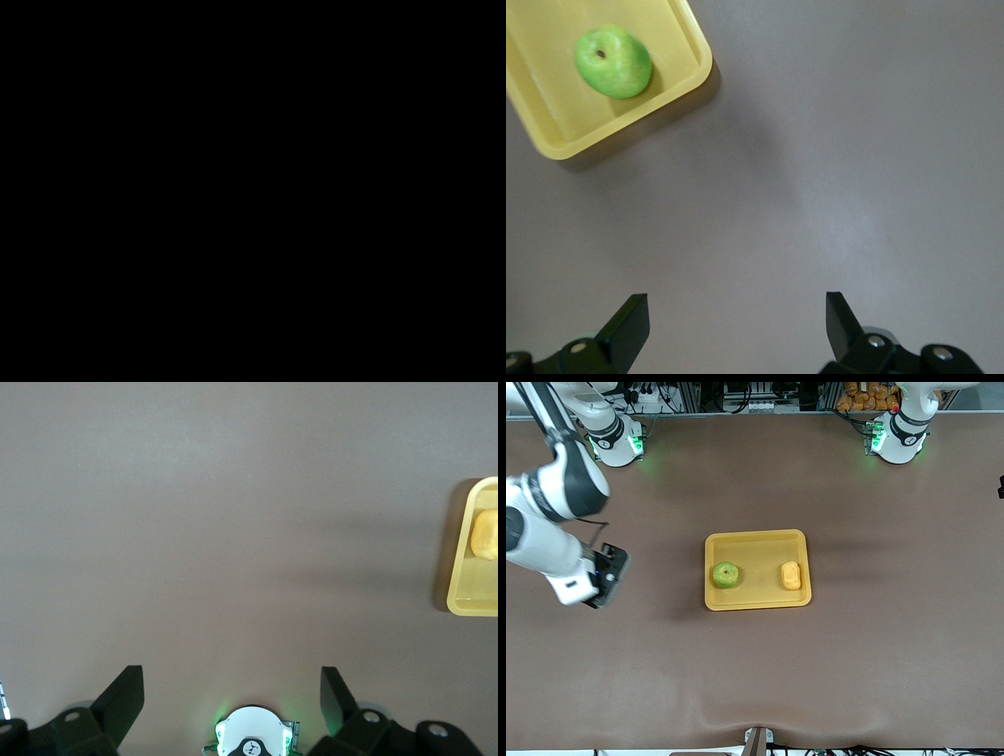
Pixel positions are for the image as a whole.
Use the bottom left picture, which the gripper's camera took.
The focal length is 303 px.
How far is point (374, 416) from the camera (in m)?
0.519
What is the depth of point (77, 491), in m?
0.597
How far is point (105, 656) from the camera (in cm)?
70.2
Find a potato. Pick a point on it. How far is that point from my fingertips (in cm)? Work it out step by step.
Where the fingertips would meet: at (232, 686), depth ~ 16.4 cm
Potato: at (485, 534), depth ~ 52.7 cm
Forward = object depth - fingertip depth = 52.7 - 16.4 = 36.3 cm
Right of the fingertips ~ 42.4 cm
Down from the fingertips ~ -12.9 cm
Distance = sqrt(forward**2 + right**2 + down**2) = sqrt(36.3**2 + 42.4**2 + (-12.9)**2) = 57.3 cm
